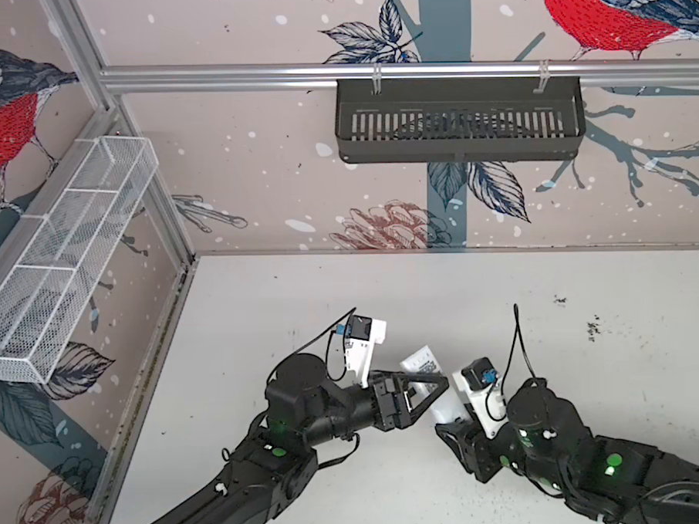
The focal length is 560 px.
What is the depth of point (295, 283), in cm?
121.5
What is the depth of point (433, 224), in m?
1.259
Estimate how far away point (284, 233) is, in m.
1.262
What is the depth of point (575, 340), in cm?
109.4
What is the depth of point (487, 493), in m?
0.896
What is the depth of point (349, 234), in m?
1.269
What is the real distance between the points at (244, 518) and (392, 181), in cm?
77.9
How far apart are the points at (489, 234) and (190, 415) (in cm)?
72.2
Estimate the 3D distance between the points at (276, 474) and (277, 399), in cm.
8.0
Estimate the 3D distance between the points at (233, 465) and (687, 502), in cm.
45.5
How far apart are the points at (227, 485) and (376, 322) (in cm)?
26.7
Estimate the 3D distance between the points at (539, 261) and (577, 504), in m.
0.756
